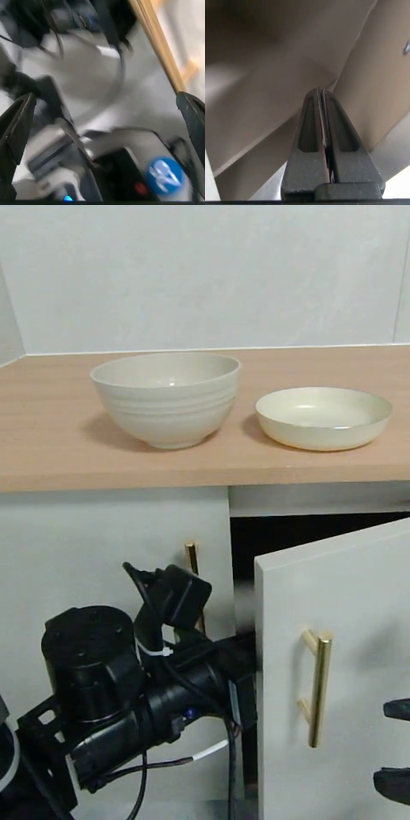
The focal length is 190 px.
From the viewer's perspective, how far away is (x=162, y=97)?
84.0 centimetres

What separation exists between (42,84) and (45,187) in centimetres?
26.7

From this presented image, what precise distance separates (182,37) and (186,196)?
37.7cm

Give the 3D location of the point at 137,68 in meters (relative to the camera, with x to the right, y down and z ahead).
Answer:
(0.160, -0.157, 0.863)

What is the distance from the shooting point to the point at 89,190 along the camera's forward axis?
1.179 ft

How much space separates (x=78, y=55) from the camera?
28.24 inches

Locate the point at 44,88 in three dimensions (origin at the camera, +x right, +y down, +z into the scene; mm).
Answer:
(-161, -41, 508)

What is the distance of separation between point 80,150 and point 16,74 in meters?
0.247

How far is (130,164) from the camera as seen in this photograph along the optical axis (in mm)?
541

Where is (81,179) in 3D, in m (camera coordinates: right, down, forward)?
(-0.042, 0.155, 0.371)

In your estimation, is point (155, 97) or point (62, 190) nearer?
point (62, 190)

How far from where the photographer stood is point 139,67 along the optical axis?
0.862 metres

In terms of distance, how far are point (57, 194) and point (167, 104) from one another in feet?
2.003

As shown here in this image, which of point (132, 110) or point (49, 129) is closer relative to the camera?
point (49, 129)

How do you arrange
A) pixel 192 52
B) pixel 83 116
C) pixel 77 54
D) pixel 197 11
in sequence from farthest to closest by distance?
1. pixel 83 116
2. pixel 77 54
3. pixel 192 52
4. pixel 197 11

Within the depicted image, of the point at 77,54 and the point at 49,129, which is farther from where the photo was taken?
the point at 77,54

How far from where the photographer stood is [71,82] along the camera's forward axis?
0.794 m

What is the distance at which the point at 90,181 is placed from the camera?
365 millimetres

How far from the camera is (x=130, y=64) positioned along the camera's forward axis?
0.838 meters

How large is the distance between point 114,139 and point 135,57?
0.397m

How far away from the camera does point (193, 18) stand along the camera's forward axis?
14.20 inches

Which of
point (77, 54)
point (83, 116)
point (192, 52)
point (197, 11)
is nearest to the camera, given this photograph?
point (197, 11)

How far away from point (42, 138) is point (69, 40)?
39.6 cm
